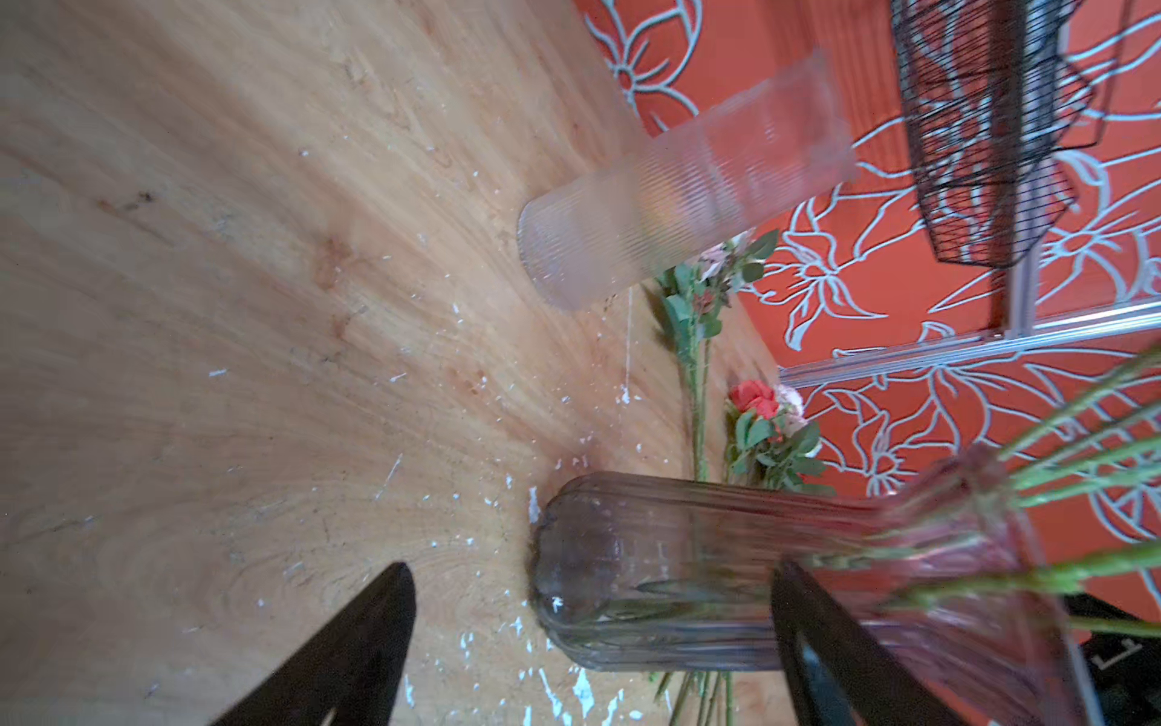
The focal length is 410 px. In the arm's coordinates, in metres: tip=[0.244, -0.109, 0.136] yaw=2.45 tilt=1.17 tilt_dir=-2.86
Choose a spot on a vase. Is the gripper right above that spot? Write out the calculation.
Vase: at (659, 555)
Going straight down, the gripper lands at: (336, 565)
Gap right in the picture ~ 0.114 m
Gap up in the picture ~ 0.001 m
Picture right, in the arm's axes = (cos(yaw), sin(yaw)) = (cos(2.45), sin(2.45)) = (-0.770, 0.638)
Picture up, in the arm's axes = (-sin(yaw), cos(yaw)) = (-0.638, -0.770)
Move = gap right * picture right + gap up * picture up = 0.114 * (-0.770, 0.638) + 0.001 * (-0.638, -0.770) = (-0.088, 0.072) m
Target = tip + move = (0.244, -0.109) + (-0.088, 0.072) = (0.156, -0.037) m
Length of the move = sqrt((-0.088)**2 + 0.072**2) = 0.114 m
Lined up (within 0.02 m)? 0.114 >= 0.02, so no
